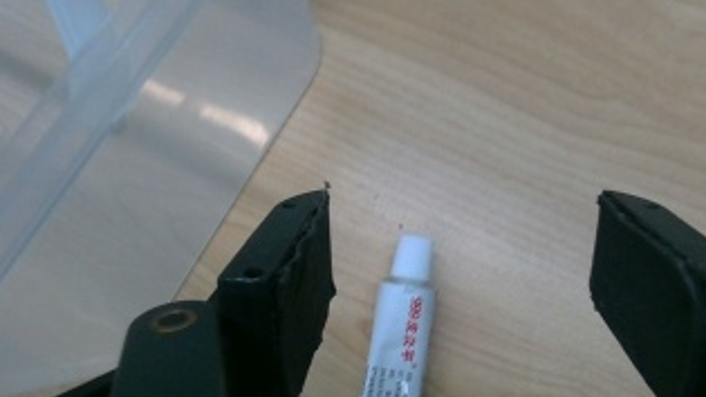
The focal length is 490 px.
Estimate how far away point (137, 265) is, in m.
0.188
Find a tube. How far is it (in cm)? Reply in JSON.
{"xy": [395, 362], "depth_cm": 16.0}
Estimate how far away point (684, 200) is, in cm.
19.7
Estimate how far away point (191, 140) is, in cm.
20.1
